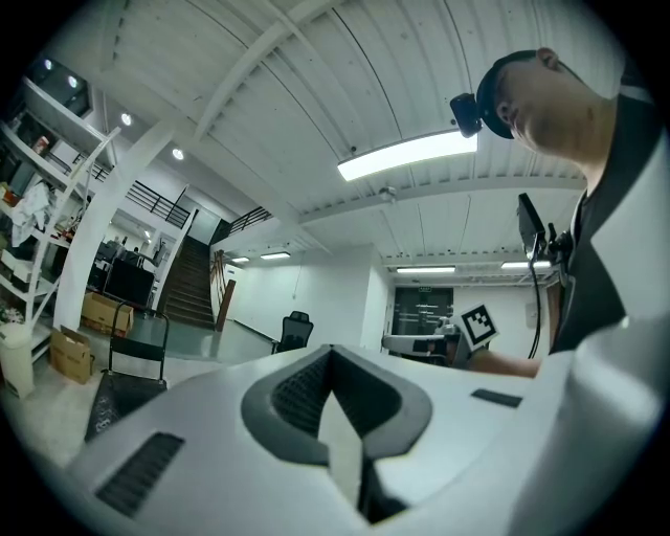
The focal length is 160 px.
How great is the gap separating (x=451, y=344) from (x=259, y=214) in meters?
5.12

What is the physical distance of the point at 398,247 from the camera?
3.22 metres

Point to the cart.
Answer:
(129, 367)

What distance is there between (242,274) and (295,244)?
303.9 centimetres

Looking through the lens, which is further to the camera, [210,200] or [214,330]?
[210,200]

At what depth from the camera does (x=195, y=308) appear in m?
3.07

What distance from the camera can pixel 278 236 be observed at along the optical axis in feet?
10.85

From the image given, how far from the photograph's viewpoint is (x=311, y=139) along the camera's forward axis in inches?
56.19

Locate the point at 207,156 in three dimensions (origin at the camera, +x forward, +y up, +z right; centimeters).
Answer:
(145.2, 143.2, -160.7)

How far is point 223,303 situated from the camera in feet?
10.65

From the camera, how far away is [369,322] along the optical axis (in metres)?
2.98

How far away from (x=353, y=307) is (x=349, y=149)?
2.54m

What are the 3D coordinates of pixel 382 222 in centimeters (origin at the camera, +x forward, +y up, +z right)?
(256.7, 77.9, 83.2)

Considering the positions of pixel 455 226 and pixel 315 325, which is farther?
pixel 315 325

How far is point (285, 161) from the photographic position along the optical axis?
5.726 ft

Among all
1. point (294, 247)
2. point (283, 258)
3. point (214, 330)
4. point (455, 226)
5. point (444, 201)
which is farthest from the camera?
point (283, 258)

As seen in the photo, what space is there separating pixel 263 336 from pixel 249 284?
211.8cm

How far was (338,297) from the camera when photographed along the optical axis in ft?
10.58
